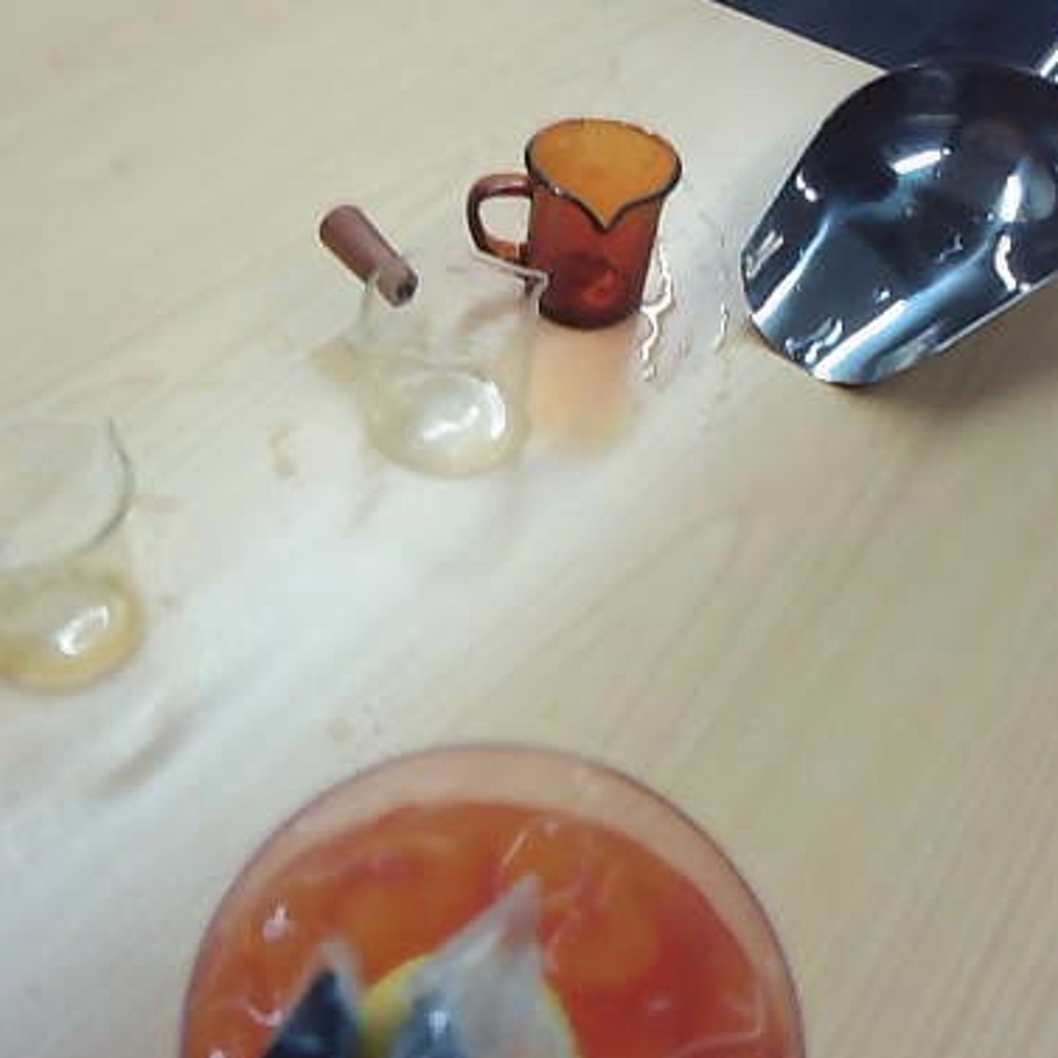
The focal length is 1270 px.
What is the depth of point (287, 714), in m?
0.381
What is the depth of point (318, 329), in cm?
49.5
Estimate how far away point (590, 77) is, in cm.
62.9
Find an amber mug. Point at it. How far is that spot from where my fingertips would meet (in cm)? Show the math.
Where the fingertips would meet: at (367, 1030), depth ≈ 9.5 cm
Amber mug: at (596, 181), depth ≈ 48.9 cm
Forward = object depth - fingertip depth = 48.9 - 9.5 = 39.4 cm
Right of the fingertips ≈ 4.9 cm
Down from the fingertips ≈ -16.8 cm
Distance = sqrt(forward^2 + right^2 + down^2) = sqrt(39.4^2 + 4.9^2 + (-16.8)^2) = 43.1 cm
